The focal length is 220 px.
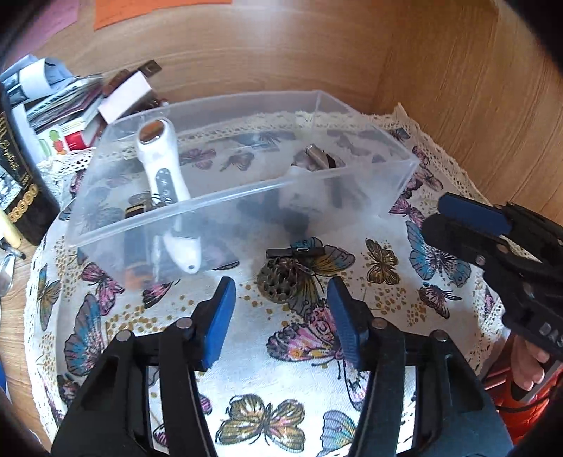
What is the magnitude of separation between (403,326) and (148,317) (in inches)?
7.42

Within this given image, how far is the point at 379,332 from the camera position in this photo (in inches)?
2.70

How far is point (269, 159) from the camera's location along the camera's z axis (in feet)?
0.80

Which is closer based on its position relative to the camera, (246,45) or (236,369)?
(236,369)

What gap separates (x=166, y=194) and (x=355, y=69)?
0.41 metres

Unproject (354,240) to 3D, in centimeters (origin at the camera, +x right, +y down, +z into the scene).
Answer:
(6.4, 1.2, 18.5)

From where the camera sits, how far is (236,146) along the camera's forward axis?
253 millimetres

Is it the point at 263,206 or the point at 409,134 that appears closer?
the point at 263,206

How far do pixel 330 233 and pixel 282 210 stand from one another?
72 millimetres

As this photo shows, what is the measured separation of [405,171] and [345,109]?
4.03 inches

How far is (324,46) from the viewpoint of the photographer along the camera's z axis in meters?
0.27

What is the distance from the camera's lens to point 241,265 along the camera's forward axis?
0.16 meters

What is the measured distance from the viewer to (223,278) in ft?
0.36

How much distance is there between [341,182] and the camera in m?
0.13

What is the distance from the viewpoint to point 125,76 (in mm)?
162

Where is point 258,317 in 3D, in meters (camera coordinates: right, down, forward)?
(-0.015, 0.060, 0.134)

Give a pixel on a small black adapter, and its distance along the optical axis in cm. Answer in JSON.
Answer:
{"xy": [294, 251], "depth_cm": 16.7}

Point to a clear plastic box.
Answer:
(394,183)

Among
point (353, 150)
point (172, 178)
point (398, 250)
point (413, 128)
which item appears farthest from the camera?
point (413, 128)
